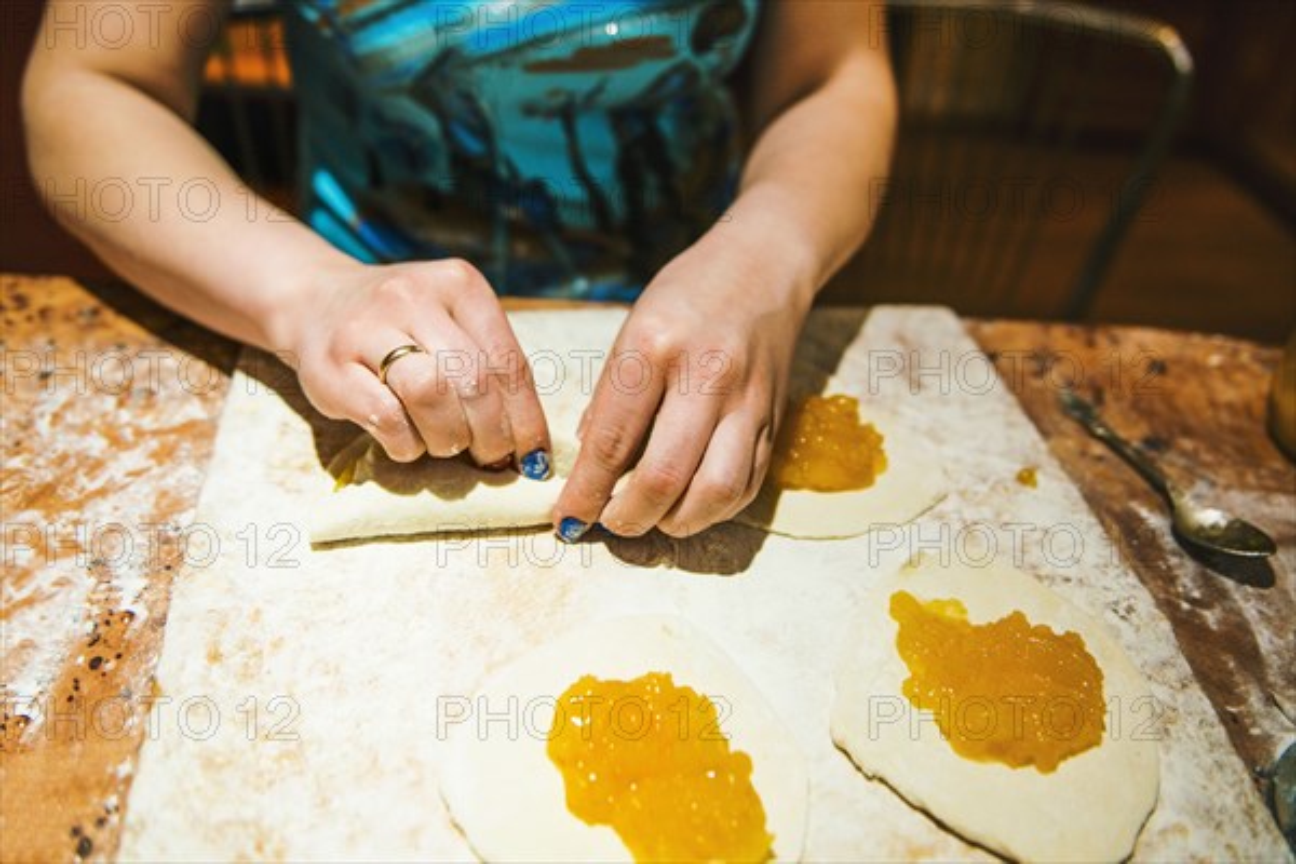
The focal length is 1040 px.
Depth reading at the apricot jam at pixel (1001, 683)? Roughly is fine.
About 319 millimetres.
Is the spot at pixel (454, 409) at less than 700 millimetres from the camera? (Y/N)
Y.
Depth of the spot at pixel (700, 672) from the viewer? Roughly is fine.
About 317 millimetres.
